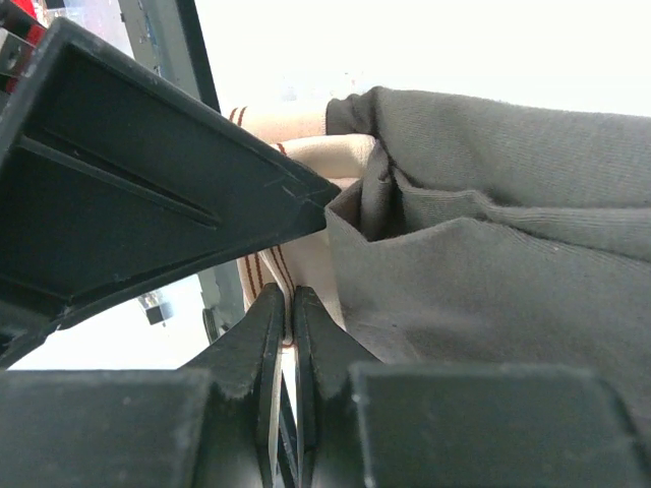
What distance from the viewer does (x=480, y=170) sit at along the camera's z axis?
0.348 ft

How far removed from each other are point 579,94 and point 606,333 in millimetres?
47

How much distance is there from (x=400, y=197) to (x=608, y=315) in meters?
0.06

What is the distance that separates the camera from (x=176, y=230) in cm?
11.0

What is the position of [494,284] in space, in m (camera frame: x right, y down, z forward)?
(0.039, 0.009, 0.105)

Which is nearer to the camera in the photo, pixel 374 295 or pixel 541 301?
pixel 541 301

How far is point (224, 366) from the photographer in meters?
0.08

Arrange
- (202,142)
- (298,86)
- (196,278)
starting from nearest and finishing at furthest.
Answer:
(202,142), (298,86), (196,278)

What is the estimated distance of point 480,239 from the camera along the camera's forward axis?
105 millimetres

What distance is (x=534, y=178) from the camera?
96mm

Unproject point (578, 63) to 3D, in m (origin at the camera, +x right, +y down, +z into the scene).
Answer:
(0.047, -0.034, 0.085)

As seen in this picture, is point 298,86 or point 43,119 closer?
point 43,119

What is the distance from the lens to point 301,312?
0.392 ft

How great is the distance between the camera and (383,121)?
4.96 inches

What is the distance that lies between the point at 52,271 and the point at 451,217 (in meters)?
0.10

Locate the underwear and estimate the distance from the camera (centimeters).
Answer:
(529, 285), 9.9 centimeters

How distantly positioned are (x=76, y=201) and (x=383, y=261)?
0.242 ft

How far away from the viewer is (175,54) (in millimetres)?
278
